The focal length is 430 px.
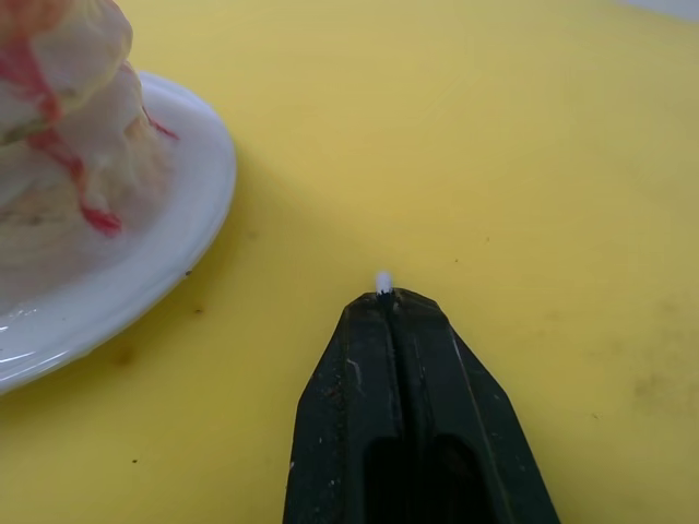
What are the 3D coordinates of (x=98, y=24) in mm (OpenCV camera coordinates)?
(-49, -46, 83)

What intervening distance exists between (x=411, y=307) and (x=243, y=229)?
5.9 cm

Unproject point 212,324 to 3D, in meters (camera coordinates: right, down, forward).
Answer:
(-0.032, 0.015, 0.100)

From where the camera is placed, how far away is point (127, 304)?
9.2 cm

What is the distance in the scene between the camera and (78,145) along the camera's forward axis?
3.61 inches

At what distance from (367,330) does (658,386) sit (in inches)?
2.85

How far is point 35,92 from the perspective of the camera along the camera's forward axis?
0.075 meters

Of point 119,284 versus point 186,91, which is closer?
point 119,284

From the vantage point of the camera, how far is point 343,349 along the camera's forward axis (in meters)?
0.073

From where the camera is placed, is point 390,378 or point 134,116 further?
point 134,116

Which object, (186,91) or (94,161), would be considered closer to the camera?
(94,161)

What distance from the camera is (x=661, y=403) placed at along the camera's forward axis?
94mm

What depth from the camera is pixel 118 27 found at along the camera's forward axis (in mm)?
88

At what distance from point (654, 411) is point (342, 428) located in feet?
0.251

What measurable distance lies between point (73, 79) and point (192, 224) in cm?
3.9

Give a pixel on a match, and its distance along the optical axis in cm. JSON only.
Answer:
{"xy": [382, 282], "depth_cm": 10.6}

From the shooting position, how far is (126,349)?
96 mm

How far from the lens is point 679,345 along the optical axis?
0.104m
